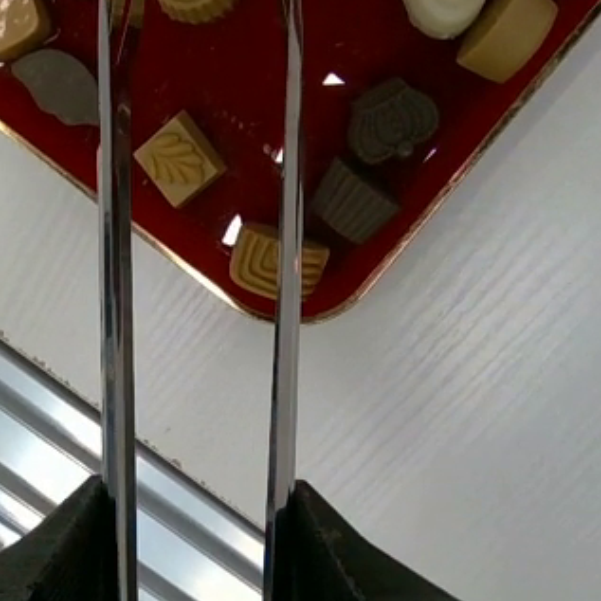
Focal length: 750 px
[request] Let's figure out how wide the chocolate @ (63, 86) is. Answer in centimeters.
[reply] about 2 cm
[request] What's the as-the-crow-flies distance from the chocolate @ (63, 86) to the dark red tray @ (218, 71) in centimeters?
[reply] about 5 cm
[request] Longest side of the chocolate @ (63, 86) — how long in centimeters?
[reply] about 3 cm
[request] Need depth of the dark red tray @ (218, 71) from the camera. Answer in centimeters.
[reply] about 23 cm
